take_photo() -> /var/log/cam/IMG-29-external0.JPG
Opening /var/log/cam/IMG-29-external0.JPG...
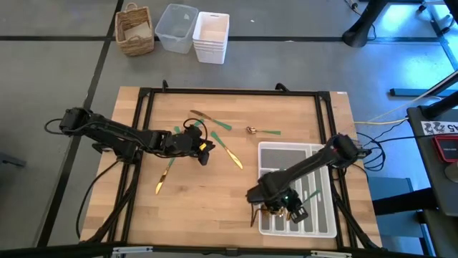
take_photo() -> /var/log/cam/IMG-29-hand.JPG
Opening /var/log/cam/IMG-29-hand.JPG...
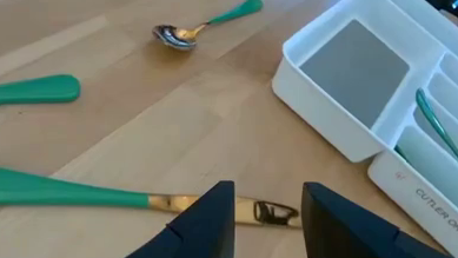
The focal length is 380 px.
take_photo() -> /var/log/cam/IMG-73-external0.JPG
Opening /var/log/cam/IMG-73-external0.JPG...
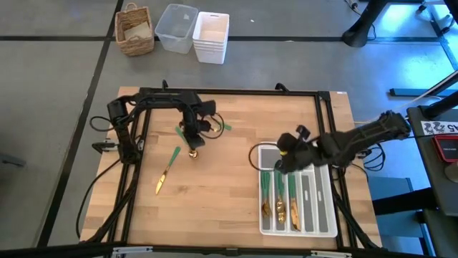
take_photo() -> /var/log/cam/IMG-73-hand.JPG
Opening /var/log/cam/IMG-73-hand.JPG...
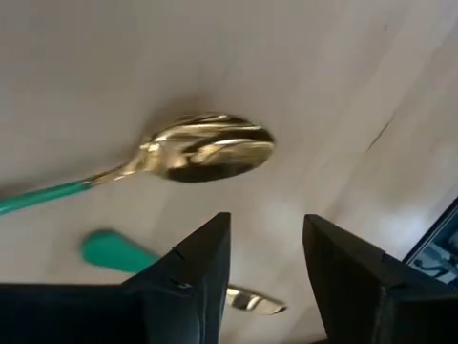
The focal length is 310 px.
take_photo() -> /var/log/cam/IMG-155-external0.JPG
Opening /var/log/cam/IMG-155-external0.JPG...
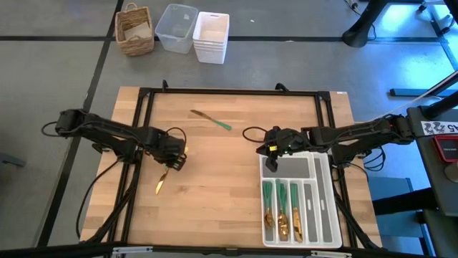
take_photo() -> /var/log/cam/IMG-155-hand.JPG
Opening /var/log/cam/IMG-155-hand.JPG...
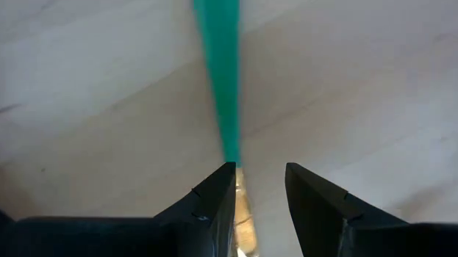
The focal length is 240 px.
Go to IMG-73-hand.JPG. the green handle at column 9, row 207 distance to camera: 5 in
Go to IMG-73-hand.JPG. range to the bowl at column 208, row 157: 6 in
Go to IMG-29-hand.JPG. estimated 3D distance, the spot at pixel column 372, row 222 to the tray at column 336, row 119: 10 in
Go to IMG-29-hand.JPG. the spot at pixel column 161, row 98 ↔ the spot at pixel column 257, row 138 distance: 3 in
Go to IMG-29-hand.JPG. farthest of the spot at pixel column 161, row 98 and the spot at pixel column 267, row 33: the spot at pixel column 267, row 33
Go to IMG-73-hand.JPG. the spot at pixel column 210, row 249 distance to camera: 3 in
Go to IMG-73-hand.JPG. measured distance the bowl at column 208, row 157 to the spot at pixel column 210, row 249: 3 in
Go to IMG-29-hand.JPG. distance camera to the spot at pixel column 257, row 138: 13 in
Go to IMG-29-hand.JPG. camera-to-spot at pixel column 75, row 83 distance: 11 in
